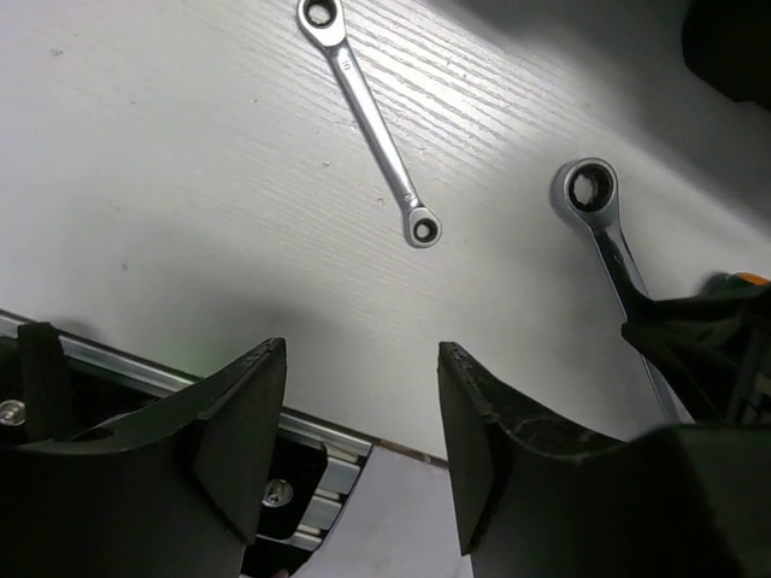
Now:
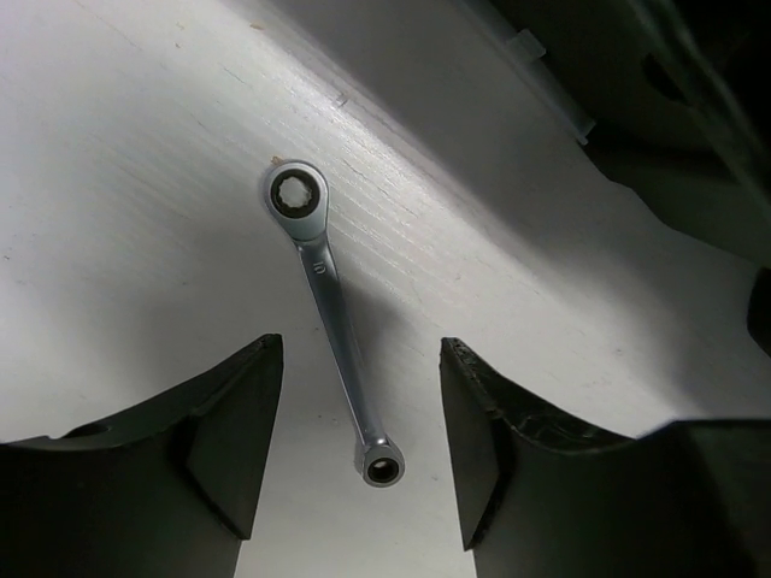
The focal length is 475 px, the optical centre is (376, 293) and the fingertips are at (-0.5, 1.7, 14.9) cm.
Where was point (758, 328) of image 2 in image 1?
[690, 50]
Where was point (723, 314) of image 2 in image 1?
[661, 50]
